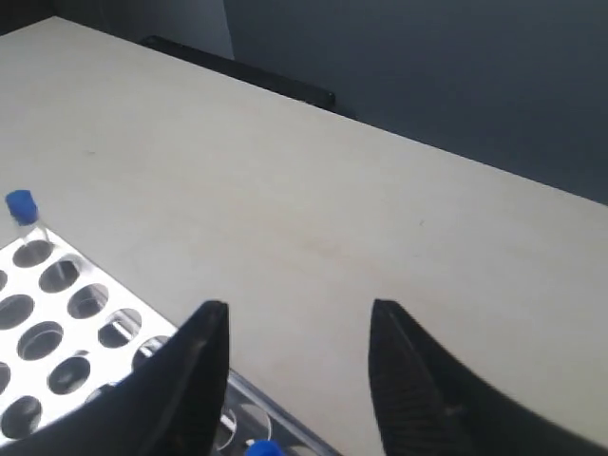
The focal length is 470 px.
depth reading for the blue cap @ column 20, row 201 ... 23.3 cm
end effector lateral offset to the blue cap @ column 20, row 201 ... left by 13.7 cm
